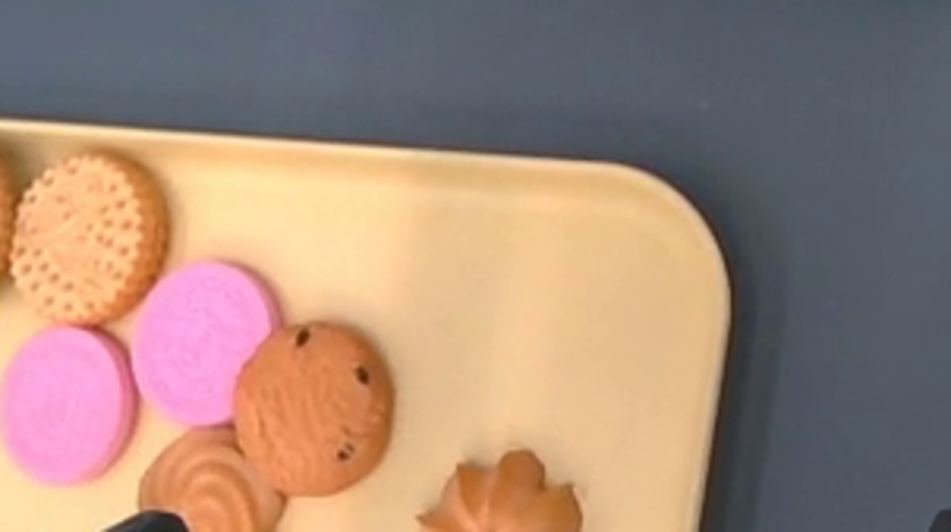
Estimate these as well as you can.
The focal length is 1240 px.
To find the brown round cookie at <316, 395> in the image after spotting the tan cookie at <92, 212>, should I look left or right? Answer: Right.
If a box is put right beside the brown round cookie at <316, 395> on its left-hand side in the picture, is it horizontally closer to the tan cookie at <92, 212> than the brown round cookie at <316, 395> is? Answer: Yes.
